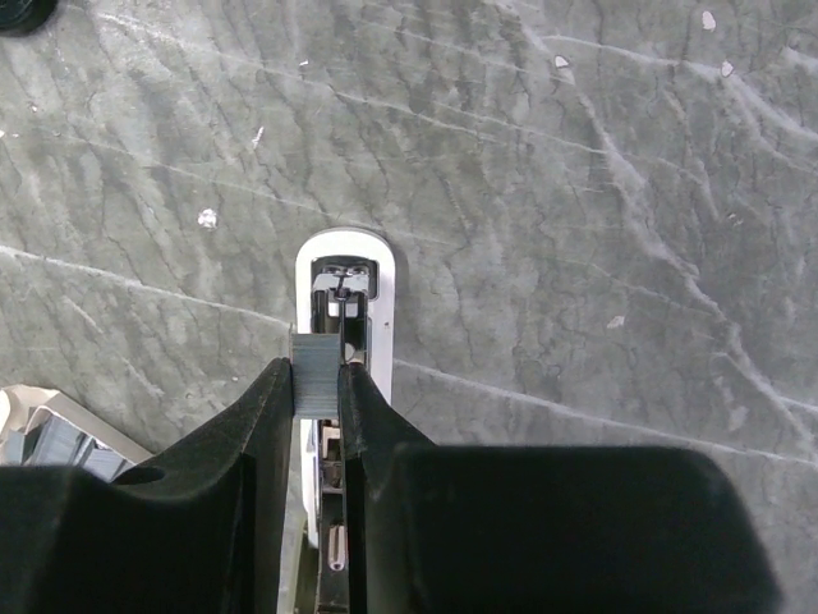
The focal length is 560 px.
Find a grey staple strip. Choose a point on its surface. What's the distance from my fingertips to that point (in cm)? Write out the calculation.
Where the fingertips would meet: pixel (318, 374), depth ≈ 14.9 cm
Grey staple strip: pixel (316, 348), depth ≈ 13.9 cm
Ahead = object depth - fingertip depth = 13.9 - 14.9 = -1.0 cm
Right of the fingertips ≈ 0.0 cm
Down from the fingertips ≈ -0.8 cm
Distance = sqrt(ahead^2 + right^2 + down^2) = sqrt((-1.0)^2 + 0.0^2 + (-0.8)^2) = 1.3 cm
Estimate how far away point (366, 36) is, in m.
0.150
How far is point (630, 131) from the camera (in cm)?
15.3
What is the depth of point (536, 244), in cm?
16.6
